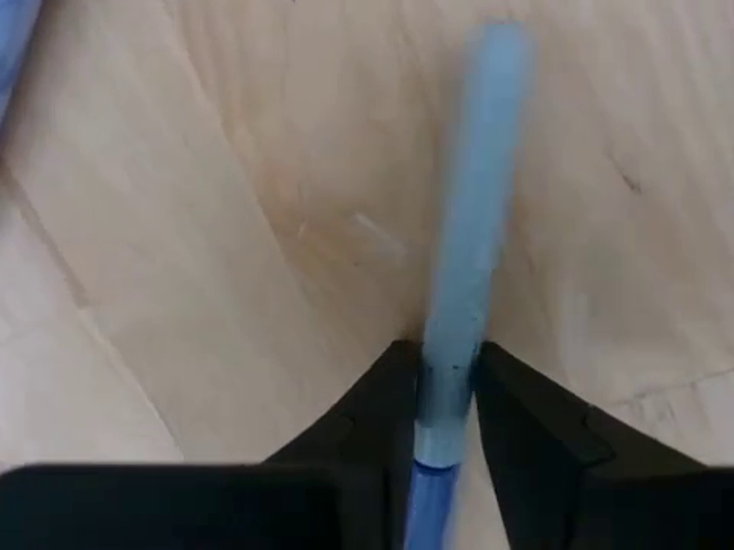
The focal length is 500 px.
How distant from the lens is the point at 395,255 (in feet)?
0.27

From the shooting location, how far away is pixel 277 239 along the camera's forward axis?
8.4cm

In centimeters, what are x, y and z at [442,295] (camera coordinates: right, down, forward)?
(1.3, 0.4, 8.3)

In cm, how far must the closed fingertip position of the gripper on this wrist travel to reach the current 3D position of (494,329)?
2.3

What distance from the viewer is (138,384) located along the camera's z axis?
9.8 cm

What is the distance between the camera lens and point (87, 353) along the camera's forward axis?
96 mm

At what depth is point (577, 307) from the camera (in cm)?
8.6

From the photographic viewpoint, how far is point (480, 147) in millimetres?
73

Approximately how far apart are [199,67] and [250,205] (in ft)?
0.07

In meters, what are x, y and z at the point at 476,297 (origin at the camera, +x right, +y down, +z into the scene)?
(0.019, 0.004, 0.084)

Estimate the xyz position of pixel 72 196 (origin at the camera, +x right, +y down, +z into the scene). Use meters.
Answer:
(-0.049, -0.013, 0.084)

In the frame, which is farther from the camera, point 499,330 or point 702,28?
point 499,330

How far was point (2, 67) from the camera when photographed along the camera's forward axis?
0.244 feet

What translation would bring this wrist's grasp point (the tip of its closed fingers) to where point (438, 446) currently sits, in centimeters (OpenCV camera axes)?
(-0.3, 1.4, -1.5)

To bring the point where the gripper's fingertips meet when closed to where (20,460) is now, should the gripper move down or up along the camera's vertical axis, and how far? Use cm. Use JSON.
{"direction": "down", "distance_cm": 2.1}

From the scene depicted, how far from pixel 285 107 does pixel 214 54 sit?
0.01 m

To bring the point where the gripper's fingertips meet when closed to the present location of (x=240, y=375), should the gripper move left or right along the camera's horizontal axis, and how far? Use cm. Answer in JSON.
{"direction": "left", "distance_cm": 4.1}

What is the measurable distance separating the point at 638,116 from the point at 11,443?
13.4 centimetres

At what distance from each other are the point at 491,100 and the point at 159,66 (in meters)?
0.05

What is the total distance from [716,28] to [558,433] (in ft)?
0.20

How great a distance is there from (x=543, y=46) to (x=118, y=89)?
0.06m

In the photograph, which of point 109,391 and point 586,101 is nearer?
point 586,101

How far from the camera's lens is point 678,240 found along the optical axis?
8.0 centimetres

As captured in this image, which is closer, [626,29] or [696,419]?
[626,29]

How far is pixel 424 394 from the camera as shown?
0.09 m
